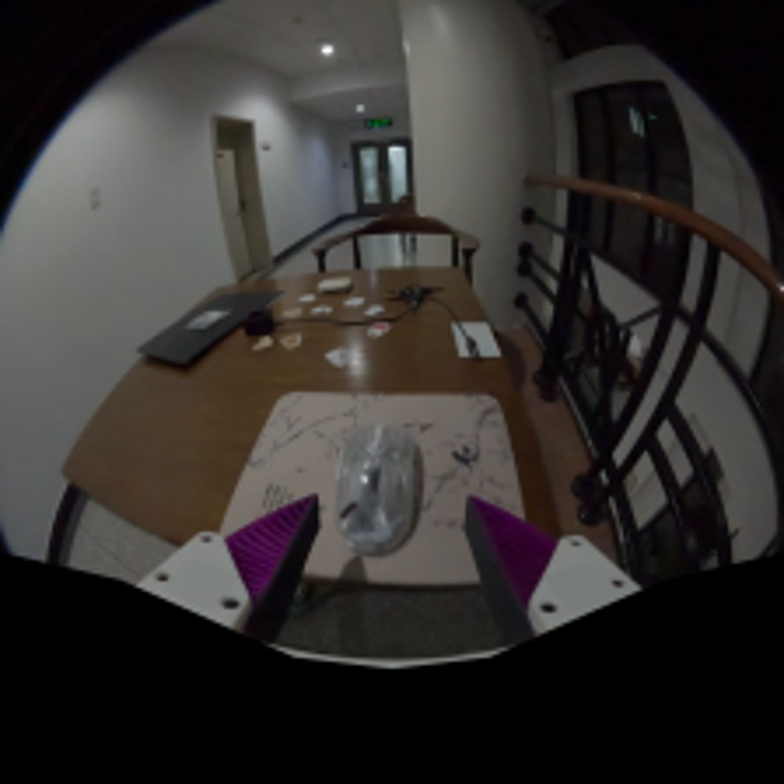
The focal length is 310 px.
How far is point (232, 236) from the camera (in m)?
2.88
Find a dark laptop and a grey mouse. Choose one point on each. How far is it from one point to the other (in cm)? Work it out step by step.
Dark laptop: pixel (187, 341), depth ≈ 50.2 cm
Grey mouse: pixel (379, 474), depth ≈ 23.9 cm
Difference across the image ≈ 43.0 cm
Depth difference = 50.2 - 23.9 = 26.3 cm
Straight-line distance = √(difference across the image² + depth difference²) = √(43.0² + 26.3²) = 50.4 cm
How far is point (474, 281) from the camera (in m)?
1.54
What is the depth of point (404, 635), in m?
0.72
